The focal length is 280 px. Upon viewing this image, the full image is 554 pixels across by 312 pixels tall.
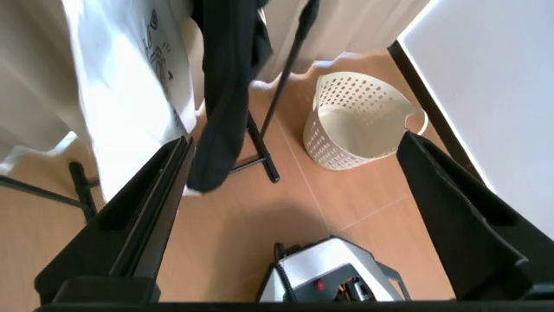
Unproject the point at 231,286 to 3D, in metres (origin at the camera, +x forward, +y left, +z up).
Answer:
(1.071, 0.167, -0.498)

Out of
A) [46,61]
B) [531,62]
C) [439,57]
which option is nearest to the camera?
[46,61]

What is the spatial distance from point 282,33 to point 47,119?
0.946m

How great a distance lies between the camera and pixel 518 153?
1.153 metres

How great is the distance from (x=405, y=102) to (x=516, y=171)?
56.8 cm

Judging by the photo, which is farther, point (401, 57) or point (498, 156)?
point (401, 57)

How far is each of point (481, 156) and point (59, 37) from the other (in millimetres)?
1657

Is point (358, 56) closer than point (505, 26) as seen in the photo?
No

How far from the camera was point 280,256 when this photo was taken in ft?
3.378

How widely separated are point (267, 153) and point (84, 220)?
2.527ft

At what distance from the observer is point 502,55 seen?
1.110 metres

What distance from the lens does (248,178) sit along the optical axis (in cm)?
124.4

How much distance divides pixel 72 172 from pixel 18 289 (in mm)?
455

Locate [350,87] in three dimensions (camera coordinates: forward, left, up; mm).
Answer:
(1251, -329, 296)

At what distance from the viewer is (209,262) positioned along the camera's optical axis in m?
1.091

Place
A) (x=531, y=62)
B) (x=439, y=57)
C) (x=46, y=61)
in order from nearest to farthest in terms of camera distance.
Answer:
(x=46, y=61), (x=531, y=62), (x=439, y=57)

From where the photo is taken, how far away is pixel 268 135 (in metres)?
1.339

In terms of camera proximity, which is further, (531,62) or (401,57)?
(401,57)

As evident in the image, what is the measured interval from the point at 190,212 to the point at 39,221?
1.814 ft

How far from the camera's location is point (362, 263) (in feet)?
3.324

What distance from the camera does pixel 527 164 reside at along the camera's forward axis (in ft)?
3.734

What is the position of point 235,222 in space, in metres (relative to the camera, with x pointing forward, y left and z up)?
(1.165, 0.163, -0.275)

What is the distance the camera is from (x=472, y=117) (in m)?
1.277
